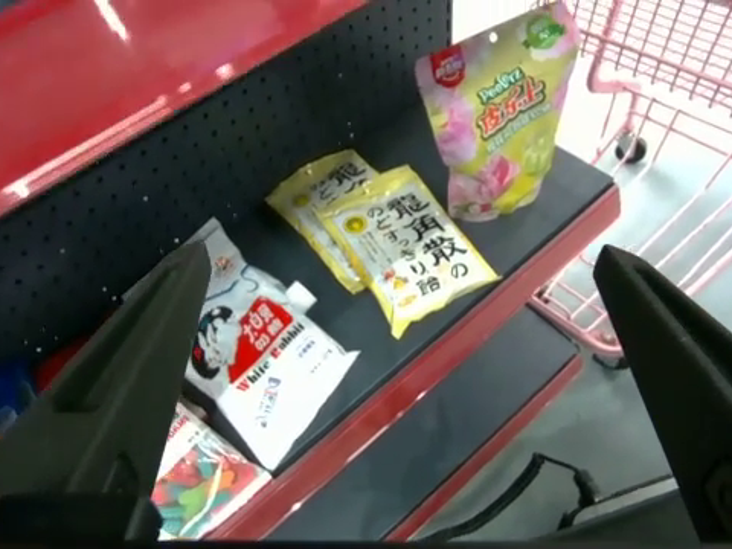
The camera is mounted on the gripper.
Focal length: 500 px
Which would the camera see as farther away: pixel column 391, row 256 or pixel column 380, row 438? Pixel column 380, row 438.
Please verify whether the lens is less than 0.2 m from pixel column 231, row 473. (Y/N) N.
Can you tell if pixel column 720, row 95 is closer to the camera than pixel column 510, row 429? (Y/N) Y.
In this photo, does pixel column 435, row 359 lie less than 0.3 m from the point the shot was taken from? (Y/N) N.
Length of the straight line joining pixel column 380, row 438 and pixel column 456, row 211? 0.449 m.
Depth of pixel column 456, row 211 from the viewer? 0.584 m.
